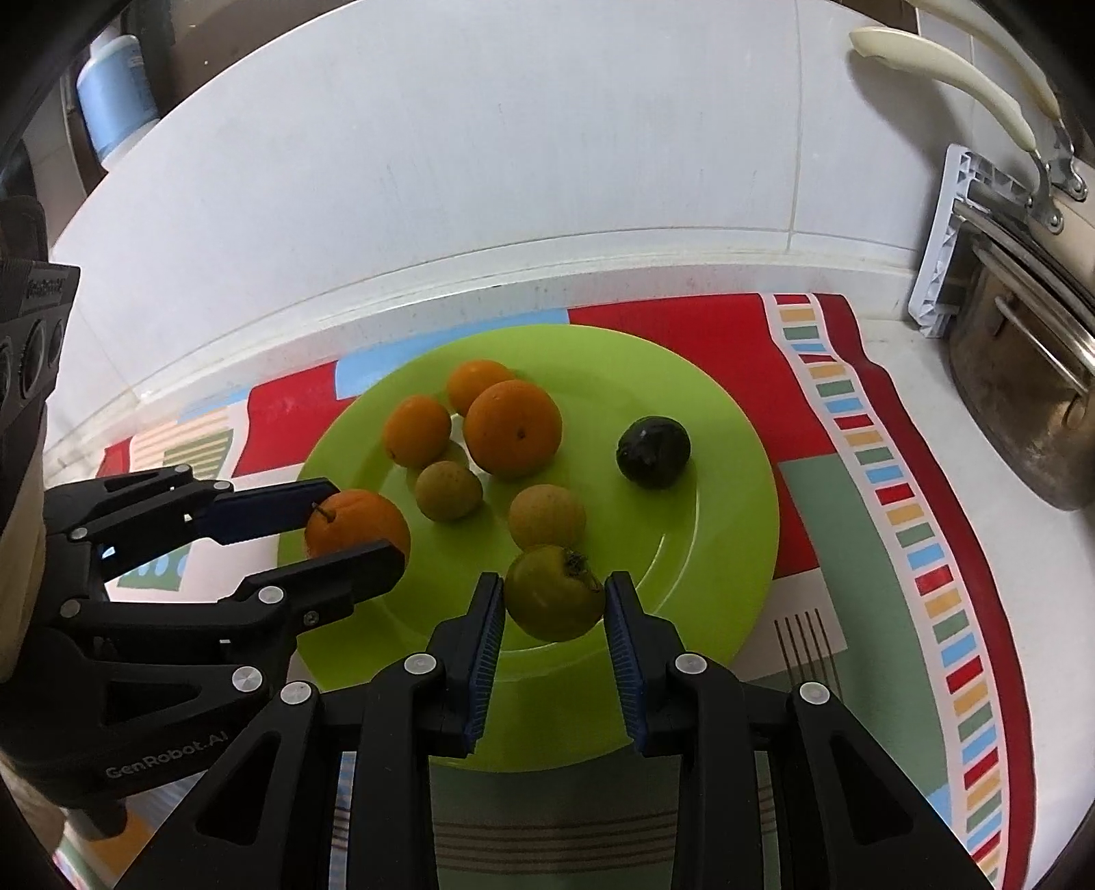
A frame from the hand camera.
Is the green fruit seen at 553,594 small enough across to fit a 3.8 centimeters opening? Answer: yes
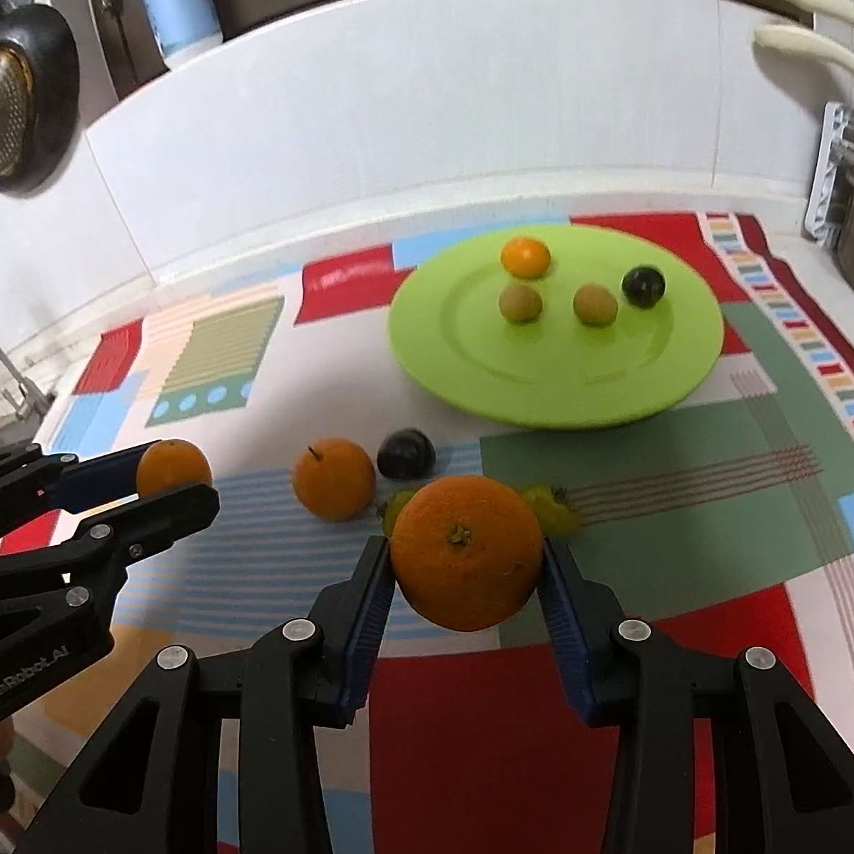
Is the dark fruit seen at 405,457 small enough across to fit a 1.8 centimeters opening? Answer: no
